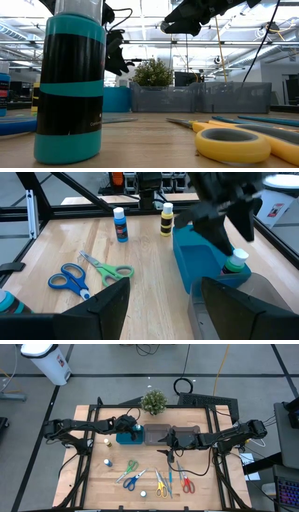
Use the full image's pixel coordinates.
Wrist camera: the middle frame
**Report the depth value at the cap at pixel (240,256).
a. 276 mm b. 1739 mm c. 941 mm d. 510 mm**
a.

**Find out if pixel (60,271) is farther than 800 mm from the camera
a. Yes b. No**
b.

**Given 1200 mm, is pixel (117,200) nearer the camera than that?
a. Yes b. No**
a.

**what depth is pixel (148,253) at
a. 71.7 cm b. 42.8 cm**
b.

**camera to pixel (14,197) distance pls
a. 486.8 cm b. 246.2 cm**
b.

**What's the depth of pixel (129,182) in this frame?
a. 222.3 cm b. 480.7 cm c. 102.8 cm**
a.

